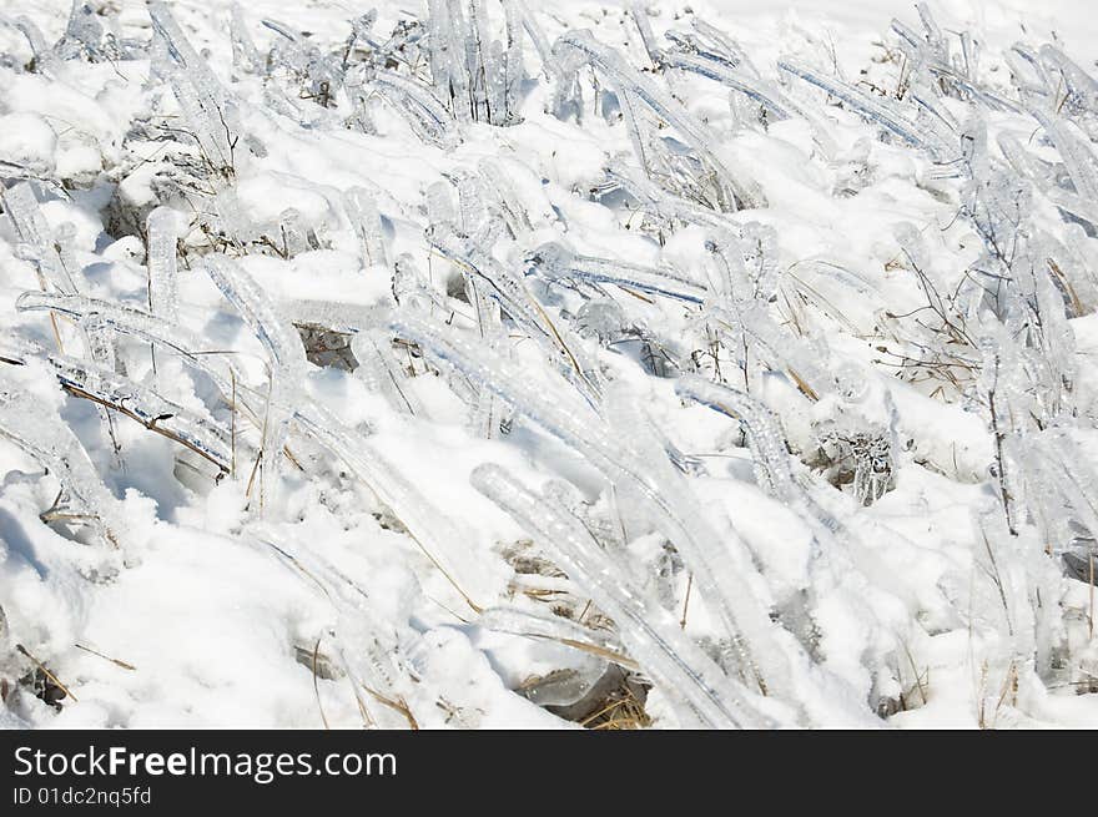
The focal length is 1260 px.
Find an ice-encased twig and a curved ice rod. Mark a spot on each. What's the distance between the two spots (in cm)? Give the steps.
Ice-encased twig: pixel (630, 475), depth ≈ 64.1 cm
Curved ice rod: pixel (630, 611), depth ≈ 60.1 cm
Difference across the image ≈ 6.3 cm
Depth difference = 64.1 - 60.1 = 4.0 cm
Straight-line distance = √(difference across the image² + depth difference²) = √(6.3² + 4.0²) = 7.5 cm
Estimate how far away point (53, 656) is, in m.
0.678
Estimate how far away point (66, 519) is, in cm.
75.3
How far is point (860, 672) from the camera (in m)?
0.696
